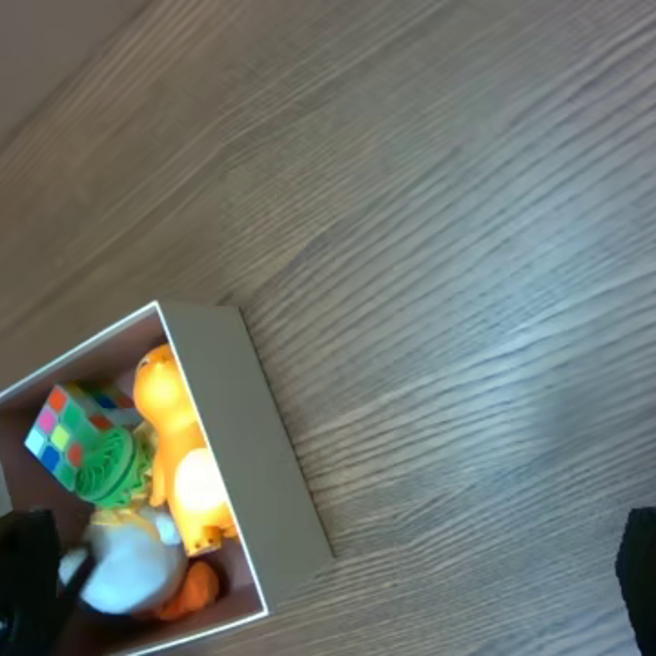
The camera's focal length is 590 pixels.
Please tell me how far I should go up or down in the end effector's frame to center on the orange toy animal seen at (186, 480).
0.170 m down
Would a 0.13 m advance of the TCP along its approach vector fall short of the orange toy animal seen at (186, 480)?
yes
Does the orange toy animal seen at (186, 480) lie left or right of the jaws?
left
